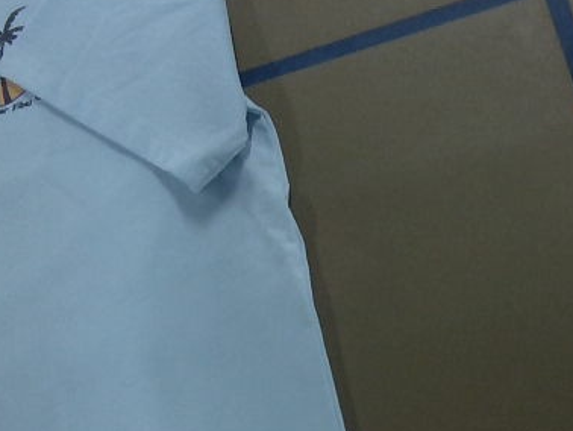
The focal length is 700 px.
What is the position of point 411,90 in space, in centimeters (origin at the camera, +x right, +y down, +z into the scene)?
(6.4, -6.4, 35.5)

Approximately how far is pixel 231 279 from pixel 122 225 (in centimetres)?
7.2

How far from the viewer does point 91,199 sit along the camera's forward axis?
0.396 metres

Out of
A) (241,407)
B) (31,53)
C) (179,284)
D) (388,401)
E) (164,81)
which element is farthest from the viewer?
(31,53)

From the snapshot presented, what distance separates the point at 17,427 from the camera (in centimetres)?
37.1

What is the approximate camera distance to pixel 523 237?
1.036 feet

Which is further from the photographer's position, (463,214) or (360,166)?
(360,166)

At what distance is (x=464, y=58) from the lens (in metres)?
0.350

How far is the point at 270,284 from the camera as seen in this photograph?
34.8 centimetres

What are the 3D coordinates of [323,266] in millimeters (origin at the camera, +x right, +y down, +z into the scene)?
(18, 25, 343)

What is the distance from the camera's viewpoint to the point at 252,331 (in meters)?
0.344

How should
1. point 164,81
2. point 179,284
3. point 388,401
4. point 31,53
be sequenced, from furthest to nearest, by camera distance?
point 31,53, point 164,81, point 179,284, point 388,401

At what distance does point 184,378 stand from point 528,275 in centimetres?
17.3

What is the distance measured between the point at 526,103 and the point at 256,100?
14.0cm

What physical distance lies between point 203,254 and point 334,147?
8.6cm

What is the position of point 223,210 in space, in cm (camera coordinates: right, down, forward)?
(-3.2, -0.3, 36.8)

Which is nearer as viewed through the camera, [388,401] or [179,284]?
[388,401]

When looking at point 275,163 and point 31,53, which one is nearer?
point 275,163

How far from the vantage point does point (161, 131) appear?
38.7 cm

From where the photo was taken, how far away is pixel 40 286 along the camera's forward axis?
1.283ft

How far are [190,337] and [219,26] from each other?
17.3cm

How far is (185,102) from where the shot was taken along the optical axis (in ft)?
1.266

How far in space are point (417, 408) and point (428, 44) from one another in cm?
18.2
